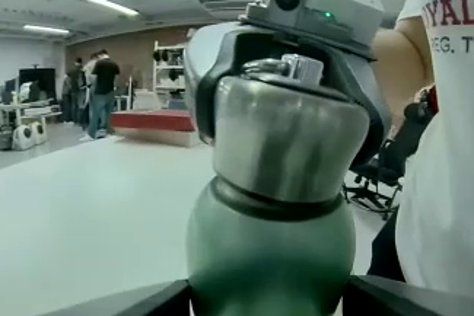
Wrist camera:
Confirm or deny: the steel lid at [285, 131] is wider than 2 cm.
Answer:
Yes.
In this picture, how far from the camera is the steel lid at [285, 131]? I need it in cm. Round it. Just the number.
Answer:
7
